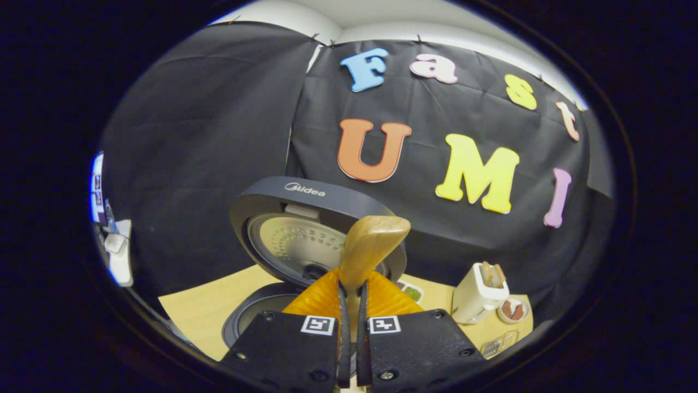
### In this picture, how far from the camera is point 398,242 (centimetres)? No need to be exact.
9

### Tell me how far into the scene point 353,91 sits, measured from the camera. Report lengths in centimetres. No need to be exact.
70

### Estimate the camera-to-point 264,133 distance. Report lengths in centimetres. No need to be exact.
68

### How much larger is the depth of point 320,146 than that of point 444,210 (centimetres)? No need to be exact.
12

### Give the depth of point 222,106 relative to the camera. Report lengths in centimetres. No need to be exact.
60

